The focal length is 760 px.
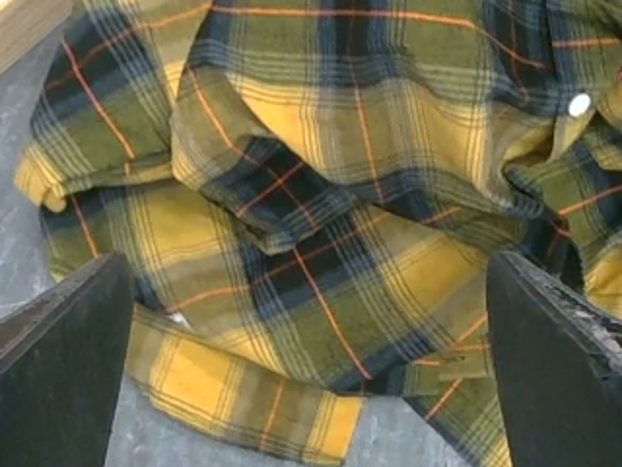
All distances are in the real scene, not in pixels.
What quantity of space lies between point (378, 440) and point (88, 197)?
0.23 metres

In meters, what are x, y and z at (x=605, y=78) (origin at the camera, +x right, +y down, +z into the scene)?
(0.144, -0.075, 0.363)

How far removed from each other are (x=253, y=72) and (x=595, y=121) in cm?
18.2

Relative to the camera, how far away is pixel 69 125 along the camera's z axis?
16.61 inches

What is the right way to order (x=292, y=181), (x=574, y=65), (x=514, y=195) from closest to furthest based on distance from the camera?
(x=574, y=65) < (x=514, y=195) < (x=292, y=181)

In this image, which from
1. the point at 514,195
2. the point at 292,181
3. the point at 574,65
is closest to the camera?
the point at 574,65

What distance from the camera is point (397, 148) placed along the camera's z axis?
387 millimetres

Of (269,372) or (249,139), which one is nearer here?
(249,139)

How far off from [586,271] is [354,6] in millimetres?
206

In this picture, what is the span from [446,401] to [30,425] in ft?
1.24

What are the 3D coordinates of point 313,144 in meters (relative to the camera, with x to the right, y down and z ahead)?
(0.002, -0.046, 0.388)

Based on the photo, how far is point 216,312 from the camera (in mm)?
442

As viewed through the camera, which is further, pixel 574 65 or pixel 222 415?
pixel 222 415

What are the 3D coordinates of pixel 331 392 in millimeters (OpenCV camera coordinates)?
(12, 88, 434)

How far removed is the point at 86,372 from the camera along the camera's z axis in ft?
0.39

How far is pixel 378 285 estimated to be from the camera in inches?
16.80

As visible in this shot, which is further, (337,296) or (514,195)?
(337,296)

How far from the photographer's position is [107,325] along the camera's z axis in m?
0.13

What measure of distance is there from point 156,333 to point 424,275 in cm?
16.1

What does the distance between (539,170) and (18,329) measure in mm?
342

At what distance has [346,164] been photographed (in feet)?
1.29

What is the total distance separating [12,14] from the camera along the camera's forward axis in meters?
0.49

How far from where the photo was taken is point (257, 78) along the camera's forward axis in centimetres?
38.4
